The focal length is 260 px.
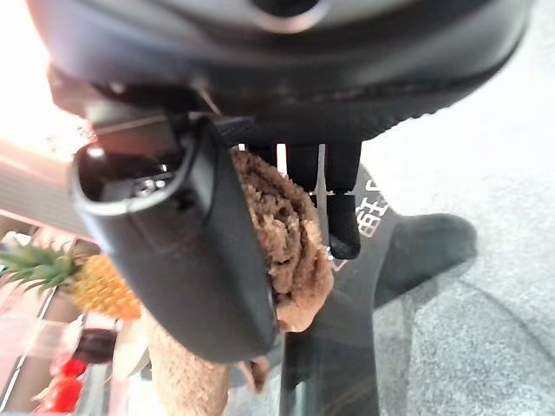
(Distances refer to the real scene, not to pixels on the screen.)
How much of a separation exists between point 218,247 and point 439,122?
635 millimetres

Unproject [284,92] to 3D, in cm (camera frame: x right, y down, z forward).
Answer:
(0.2, -2.4, 5.1)

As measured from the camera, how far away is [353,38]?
4.3 centimetres

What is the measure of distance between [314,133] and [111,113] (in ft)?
0.18

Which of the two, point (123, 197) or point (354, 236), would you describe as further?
point (354, 236)

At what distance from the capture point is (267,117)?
0.06 meters

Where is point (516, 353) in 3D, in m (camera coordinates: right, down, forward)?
(0.308, 0.177, 0.332)

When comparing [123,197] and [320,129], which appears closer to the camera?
[123,197]

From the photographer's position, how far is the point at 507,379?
32.9cm

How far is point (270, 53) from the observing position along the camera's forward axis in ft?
0.14

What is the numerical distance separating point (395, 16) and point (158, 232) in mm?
59

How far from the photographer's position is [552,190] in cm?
36.1

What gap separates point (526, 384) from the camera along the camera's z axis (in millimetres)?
314

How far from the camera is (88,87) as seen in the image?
0.160 feet

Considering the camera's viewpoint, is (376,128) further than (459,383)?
No

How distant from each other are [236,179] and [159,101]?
2.6 cm

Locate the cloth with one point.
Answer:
(287,251)

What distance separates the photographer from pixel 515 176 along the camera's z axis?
401mm
